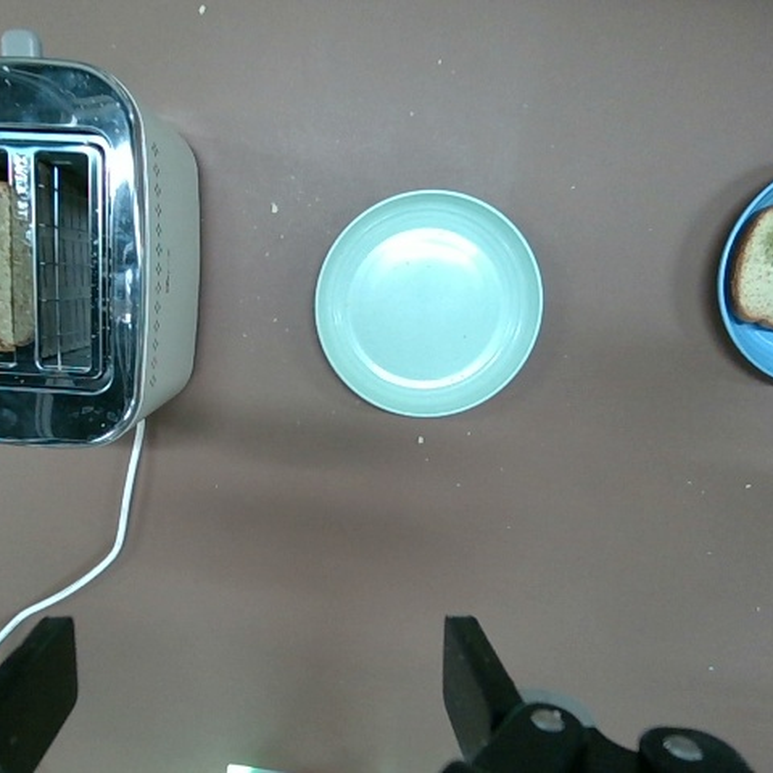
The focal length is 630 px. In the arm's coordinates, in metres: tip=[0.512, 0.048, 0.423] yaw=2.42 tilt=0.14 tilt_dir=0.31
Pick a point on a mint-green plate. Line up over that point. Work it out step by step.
Mint-green plate: at (430, 289)
Spot straight below the gripper: (323, 363)
Error right in the picture ~ 0.097 m
Error up in the picture ~ 0.068 m
Picture right, in the arm's axes = (cos(yaw), sin(yaw)) = (cos(2.42), sin(2.42)) = (-0.751, 0.661)
Picture up, in the arm's axes = (-sin(yaw), cos(yaw)) = (-0.661, -0.751)
Move = error right * picture right + error up * picture up = 0.097 * (-0.751, 0.661) + 0.068 * (-0.661, -0.751) = (-0.118, 0.013) m
New position = tip + move = (0.512, 0.048) + (-0.118, 0.013) = (0.394, 0.061) m
Distance to move = sqrt((-0.118)**2 + 0.013**2) = 0.119 m
Already lined up (within 0.02 m)? 0.119 >= 0.02, so no
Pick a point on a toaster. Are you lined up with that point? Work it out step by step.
Toaster: at (97, 173)
Spot straight below the gripper: (323, 363)
Error right in the picture ~ -0.132 m
Error up in the picture ~ 0.152 m
Picture right, in the arm's axes = (cos(yaw), sin(yaw)) = (cos(2.42), sin(2.42)) = (-0.751, 0.661)
Picture up, in the arm's axes = (-sin(yaw), cos(yaw)) = (-0.661, -0.751)
Move = error right * picture right + error up * picture up = -0.132 * (-0.751, 0.661) + 0.152 * (-0.661, -0.751) = (-0.001, -0.201) m
New position = tip + move = (0.512, 0.048) + (-0.001, -0.201) = (0.511, -0.153) m
Distance to move = sqrt((-0.001)**2 + (-0.201)**2) = 0.201 m
Lined up (within 0.02 m)? 0.201 >= 0.02, so no
